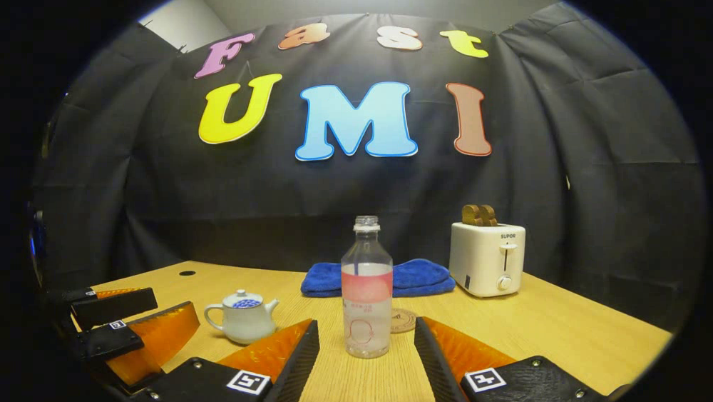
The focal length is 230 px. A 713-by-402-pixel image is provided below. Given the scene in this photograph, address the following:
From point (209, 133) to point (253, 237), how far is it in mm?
447

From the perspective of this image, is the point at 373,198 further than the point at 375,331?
Yes

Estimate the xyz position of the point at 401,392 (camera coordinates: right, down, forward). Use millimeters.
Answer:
(44, 218, 146)

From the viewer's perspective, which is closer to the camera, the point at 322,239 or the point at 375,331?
the point at 375,331

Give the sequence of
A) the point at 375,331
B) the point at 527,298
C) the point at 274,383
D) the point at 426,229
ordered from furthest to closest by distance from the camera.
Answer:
the point at 426,229 > the point at 527,298 > the point at 375,331 > the point at 274,383

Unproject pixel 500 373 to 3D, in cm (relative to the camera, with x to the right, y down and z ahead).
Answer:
(5.8, 7.5, 4.9)

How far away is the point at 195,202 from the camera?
0.64 m

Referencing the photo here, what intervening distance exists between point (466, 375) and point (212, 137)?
2.834 feet

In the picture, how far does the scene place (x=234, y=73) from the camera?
683 mm

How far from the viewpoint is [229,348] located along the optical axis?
20.9cm

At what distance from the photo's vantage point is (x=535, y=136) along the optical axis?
0.64 meters

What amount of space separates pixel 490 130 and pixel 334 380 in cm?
85.7

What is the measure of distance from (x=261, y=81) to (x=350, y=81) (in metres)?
0.32

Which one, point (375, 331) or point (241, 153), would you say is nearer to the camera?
point (375, 331)

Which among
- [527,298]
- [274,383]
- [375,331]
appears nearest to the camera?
[274,383]

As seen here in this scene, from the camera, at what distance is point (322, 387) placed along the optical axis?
158 millimetres

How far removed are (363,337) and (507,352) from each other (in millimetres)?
200

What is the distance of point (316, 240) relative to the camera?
0.63 meters

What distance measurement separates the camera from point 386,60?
68.6cm

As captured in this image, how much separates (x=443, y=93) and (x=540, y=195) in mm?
534

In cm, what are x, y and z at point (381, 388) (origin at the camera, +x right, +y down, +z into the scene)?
(2.3, 21.8, 15.5)

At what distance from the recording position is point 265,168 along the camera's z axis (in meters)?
0.64

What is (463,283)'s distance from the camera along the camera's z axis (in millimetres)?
434
